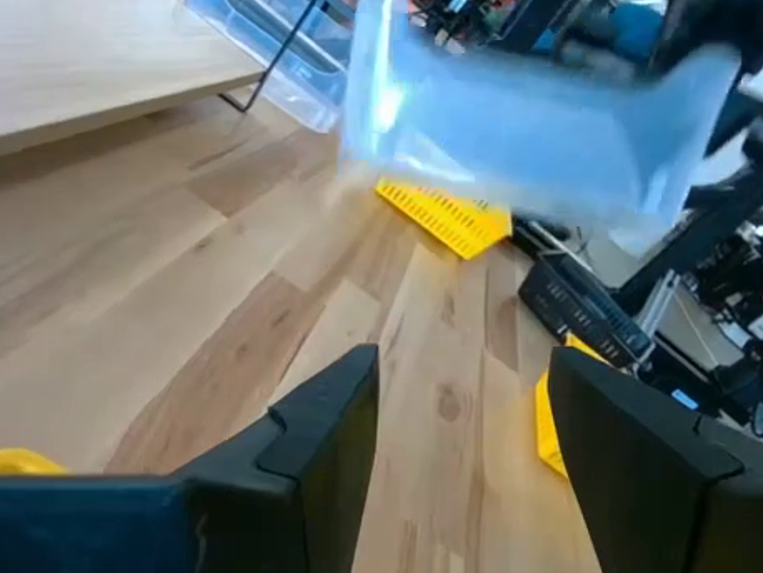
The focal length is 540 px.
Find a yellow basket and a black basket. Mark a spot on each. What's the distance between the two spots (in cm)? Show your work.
Yellow basket: pixel (447, 215), depth ≈ 56.9 cm
Black basket: pixel (580, 308), depth ≈ 58.7 cm
Gap across the image ≈ 17.6 cm
Depth gap = 58.7 - 56.9 = 1.8 cm
Distance = √(gap across the image² + depth gap²) = √(17.6² + 1.8²) = 17.7 cm
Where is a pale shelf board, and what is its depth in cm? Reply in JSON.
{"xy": [40, 49], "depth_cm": 29.0}
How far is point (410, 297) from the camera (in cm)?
45.7
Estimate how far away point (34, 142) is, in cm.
25.2
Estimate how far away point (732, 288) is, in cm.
359.0
